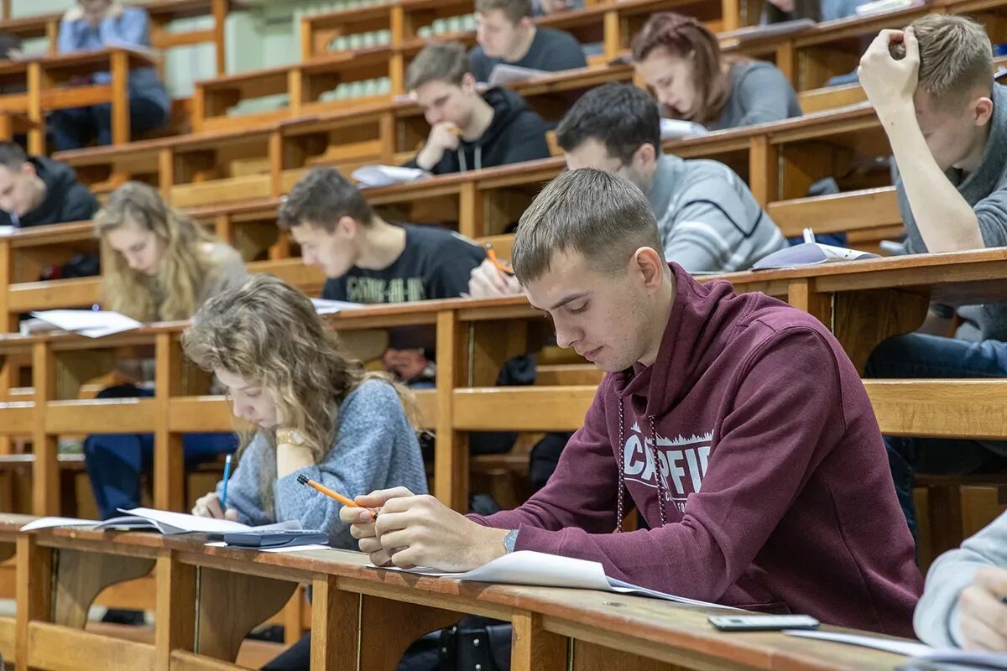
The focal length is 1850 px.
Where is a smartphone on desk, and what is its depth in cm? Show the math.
Position in the image: (761, 621)
Edge pixels: (710, 623), (819, 623)
Size in the image = 819 - 710 = 109 px
True size ≈ 10.8 cm
Distance = focal length × true size / size in the image = 1850 × 10.8 / 109 = 183.3 cm
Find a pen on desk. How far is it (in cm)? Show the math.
Position in the image: (332, 494)
Edge pixels: (297, 475), (377, 516)
Size in the image = √((377 - 297)² + (516 - 475)²) = 90 px
True size ≈ 11.3 cm
Distance = focal length × true size / size in the image = 1850 × 11.3 / 90 = 232.3 cm
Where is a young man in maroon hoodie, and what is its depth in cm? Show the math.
Position in the image: (695, 419)
Edge pixels: (513, 262), (920, 589)
Size in the image = √((920 - 513)² + (589 - 262)²) = 522 px
True size ≈ 61.3 cm
Distance = focal length × true size / size in the image = 1850 × 61.3 / 522 = 217.3 cm
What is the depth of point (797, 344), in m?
2.137
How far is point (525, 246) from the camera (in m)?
2.265
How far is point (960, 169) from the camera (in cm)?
295.6
